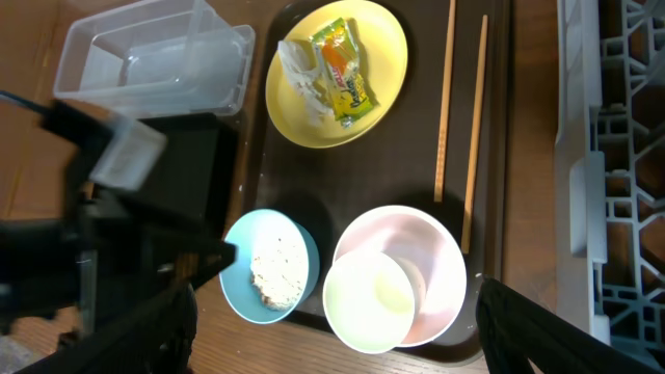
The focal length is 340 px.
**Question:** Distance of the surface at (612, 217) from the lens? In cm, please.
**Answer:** I'd estimate 25.4 cm.

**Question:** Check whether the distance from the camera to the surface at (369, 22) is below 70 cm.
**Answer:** yes

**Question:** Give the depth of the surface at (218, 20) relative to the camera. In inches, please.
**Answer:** 17.6 in, roughly.

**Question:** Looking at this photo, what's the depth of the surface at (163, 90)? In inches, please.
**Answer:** 17.0 in or so.

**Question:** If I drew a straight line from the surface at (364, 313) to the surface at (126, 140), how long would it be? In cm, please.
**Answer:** Around 20.1 cm.

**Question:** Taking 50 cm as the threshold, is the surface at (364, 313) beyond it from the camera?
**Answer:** no

